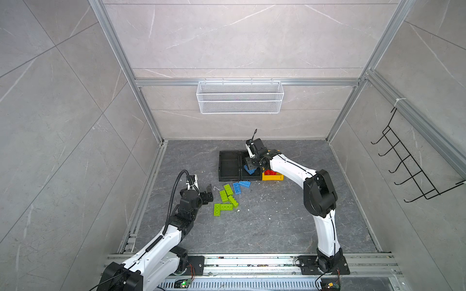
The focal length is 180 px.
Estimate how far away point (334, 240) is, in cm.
62.1
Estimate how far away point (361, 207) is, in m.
0.970
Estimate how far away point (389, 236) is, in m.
0.785
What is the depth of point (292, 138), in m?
1.269
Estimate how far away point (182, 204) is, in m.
0.632
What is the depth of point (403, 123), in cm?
73.4
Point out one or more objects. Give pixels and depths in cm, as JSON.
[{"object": "green lego brick", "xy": [224, 198], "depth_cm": 93.4}, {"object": "green lego brick", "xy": [228, 190], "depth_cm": 96.1}, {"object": "green lego brick lower horizontal", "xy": [223, 207], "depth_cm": 91.6}, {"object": "green lego brick", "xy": [217, 207], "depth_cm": 91.4}, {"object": "black wire hook rack", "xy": [416, 175], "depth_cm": 64.7}, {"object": "white wire basket", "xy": [251, 100], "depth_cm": 95.8}]
